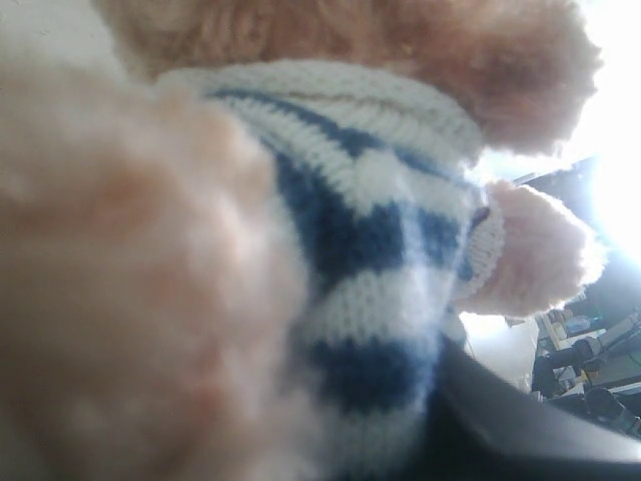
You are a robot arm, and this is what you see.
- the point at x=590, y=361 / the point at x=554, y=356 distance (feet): 0.4
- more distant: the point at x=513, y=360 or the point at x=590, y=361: point at x=590, y=361
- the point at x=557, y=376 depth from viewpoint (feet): 5.5
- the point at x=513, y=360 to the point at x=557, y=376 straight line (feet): 2.0
